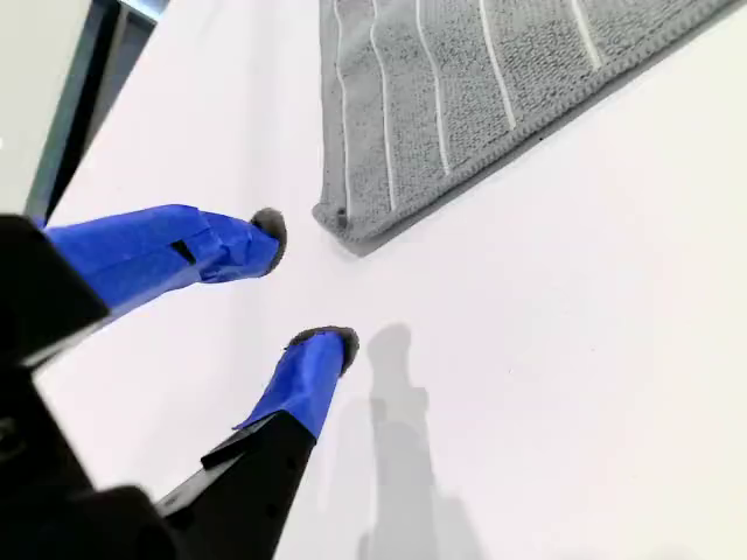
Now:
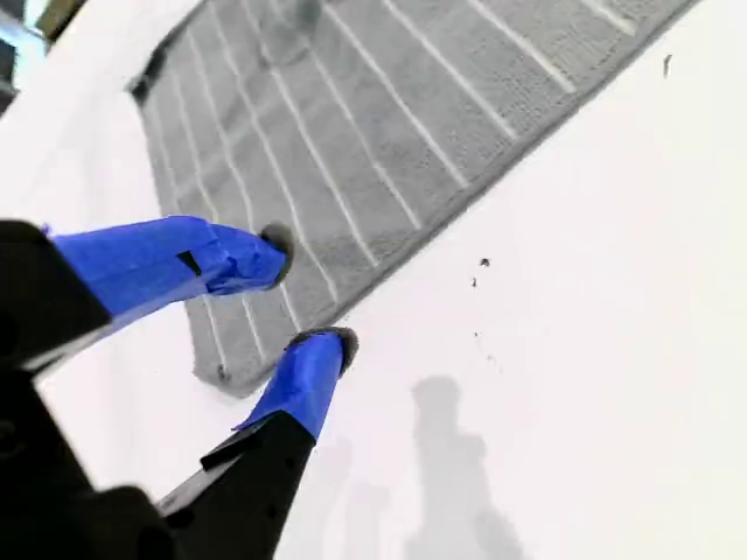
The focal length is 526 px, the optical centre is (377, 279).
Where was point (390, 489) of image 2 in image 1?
[550, 460]
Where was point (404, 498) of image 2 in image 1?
[572, 481]
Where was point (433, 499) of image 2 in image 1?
[626, 500]
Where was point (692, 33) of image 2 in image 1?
out of view
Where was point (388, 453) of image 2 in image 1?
[557, 404]
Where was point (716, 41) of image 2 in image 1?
out of view
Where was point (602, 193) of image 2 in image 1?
out of view
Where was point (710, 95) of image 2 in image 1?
out of view
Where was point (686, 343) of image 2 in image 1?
out of view
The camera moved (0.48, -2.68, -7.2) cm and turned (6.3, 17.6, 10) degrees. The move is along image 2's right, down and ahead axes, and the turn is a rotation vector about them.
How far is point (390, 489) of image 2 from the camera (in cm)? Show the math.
Match in image 1: (550, 460)
Lens distortion: small
Without the rotation = (550, 460) rotated by (-6.3, -17.6, -10) degrees = (419, 495)
Shift in x = 419 - 390 = 29 px
Pixels from centre = 419 - 377 = 42 px
Depth = (focal length * move right - pixels from centre * move ahead) / shift = (526 * 0.48 - 42 * (-7.2)) / 29 = (252.48 - (-302.4)) / 29 = 554.88 / 29 = 19.1 cm
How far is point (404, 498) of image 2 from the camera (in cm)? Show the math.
Match in image 1: (572, 481)
Lens distortion: small
Without the rotation = (572, 481) rotated by (-6.3, -17.6, -10) degrees = (443, 510)
Shift in x = 443 - 404 = 39 px
Pixels from centre = 443 - 377 = 66 px
Depth = (focal length * move right - pixels from centre * move ahead) / shift = (526 * 0.48 - 66 * (-7.2)) / 39 = (252.48 - (-475.2)) / 39 = 727.68 / 39 = 18.7 cm
